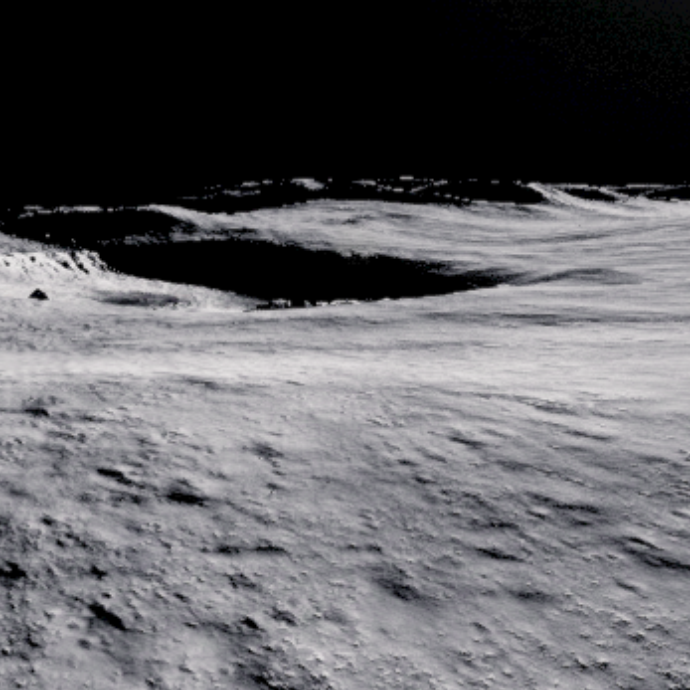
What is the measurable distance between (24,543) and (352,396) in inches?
482

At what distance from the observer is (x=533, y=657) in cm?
795

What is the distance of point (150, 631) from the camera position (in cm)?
805

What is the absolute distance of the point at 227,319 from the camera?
5988cm

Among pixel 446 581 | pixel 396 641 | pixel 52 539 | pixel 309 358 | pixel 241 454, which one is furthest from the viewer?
pixel 309 358

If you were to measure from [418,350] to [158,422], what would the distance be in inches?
950

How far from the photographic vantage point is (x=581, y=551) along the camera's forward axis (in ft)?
34.6

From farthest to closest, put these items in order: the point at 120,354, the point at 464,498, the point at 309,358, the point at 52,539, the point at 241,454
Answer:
the point at 120,354 → the point at 309,358 → the point at 241,454 → the point at 464,498 → the point at 52,539

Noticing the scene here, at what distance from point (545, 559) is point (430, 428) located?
6.82 m

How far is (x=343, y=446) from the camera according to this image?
15.3 m

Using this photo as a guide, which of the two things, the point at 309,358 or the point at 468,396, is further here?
the point at 309,358

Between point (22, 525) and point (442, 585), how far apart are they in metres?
7.39

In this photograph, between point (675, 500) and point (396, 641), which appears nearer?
point (396, 641)

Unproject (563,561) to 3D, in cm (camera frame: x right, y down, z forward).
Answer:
(331, 340, 1023)

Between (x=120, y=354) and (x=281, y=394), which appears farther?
(x=120, y=354)

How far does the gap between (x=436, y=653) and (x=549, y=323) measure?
152 feet

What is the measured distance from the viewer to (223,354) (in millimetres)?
37671

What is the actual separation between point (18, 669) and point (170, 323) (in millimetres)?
52450

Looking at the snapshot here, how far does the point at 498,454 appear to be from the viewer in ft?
49.0

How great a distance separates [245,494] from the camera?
40.7ft

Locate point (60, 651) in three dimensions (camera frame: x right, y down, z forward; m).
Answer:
(-3.66, 3.95, 7.57)

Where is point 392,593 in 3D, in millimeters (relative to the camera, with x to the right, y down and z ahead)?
(644, 3621, 9181)

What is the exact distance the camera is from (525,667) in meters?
7.77
